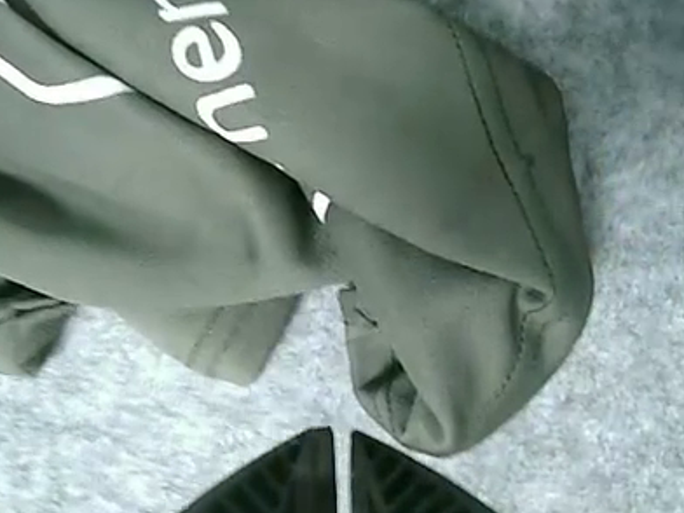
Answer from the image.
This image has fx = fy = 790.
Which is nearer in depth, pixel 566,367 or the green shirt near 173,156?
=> The green shirt near 173,156
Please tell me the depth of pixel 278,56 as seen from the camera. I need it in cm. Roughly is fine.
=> ~16 cm
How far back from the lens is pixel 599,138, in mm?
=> ~194 mm
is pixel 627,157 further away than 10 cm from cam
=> Yes
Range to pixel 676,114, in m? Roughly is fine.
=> ~0.19 m
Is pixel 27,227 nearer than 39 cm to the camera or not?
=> Yes
